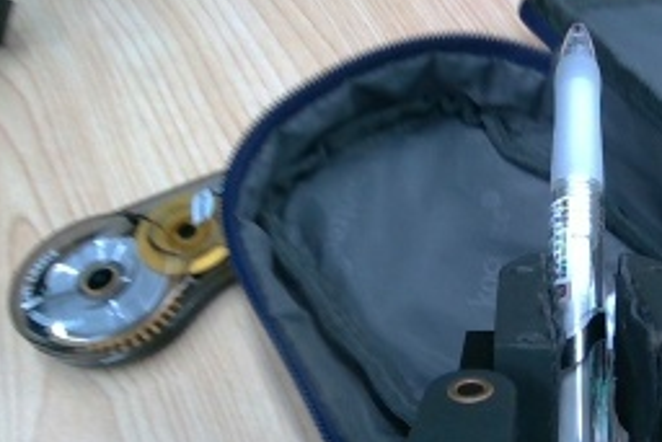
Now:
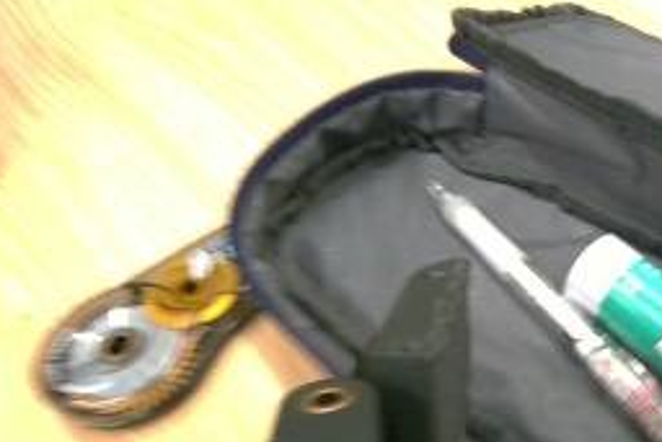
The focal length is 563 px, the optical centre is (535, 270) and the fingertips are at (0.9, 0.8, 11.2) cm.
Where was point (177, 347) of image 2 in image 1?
[160, 294]
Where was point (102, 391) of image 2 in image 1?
[75, 327]
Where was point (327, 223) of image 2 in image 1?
[342, 189]
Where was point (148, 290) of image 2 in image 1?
[143, 224]
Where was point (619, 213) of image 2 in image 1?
out of view
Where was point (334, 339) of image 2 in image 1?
[317, 326]
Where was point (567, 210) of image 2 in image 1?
[609, 228]
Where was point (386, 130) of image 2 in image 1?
[431, 93]
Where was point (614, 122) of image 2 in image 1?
out of view
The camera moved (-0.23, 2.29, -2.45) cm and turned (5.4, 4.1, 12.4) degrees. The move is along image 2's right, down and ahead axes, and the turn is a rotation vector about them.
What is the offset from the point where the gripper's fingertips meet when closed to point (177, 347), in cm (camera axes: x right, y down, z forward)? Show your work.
Same point in image 1: (160, 294)
Lens distortion: small
Corrected for the turn = (160, 294) rotated by (-5.4, -4.1, -12.4) degrees = (114, 440)
Shift in y = 440 - 347 = 93 px
Pixels from centre = 440 - 270 = 170 px
Depth = (focal length · move down - pixels from centre · move ahead) / shift = (563 · 2.29 - 170 · (-2.45)) / 93 = (1289.27 - (-416.5)) / 93 = 1705.77 / 93 = 18.3 cm
Right of the camera = (x - centre x) · depth / focal length = (177 - 535) · 18.3 / 563 = -11.6 cm
Down from the camera = (y - centre y) · depth / focal length = (347 - 270) · 18.3 / 563 = 2.5 cm
Offset = (right, down, depth) - fingertips = (-11.6, 2.5, 18.3) - (0.9, 0.8, 11.2) = (-12.5, 1.7, 7.1) cm
Is that point where the fingertips would close? no
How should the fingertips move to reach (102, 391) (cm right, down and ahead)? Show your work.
Same point in image 1: (75, 327)
Lens distortion: small
Corrected for the turn = (75, 327) rotated by (-5.4, -4.1, -12.4) degrees = (23, 498)
Shift in y = 498 - 391 = 107 px
Pixels from centre = 498 - 270 = 228 px
Depth = (focal length · move down - pixels from centre · move ahead) / shift = (563 · 2.29 - 228 · (-2.45)) / 107 = (1289.27 - (-558.6)) / 107 = 1847.87 / 107 = 17.3 cm
Right of the camera ≈ -13.5 cm
Down from the camera ≈ 3.8 cm
Offset = (right, down, depth) - fingertips = (-13.5, 3.8, 17.3) - (0.9, 0.8, 11.2) = (-14.4, 3.0, 6.1) cm
Is that point where the fingertips would close? no
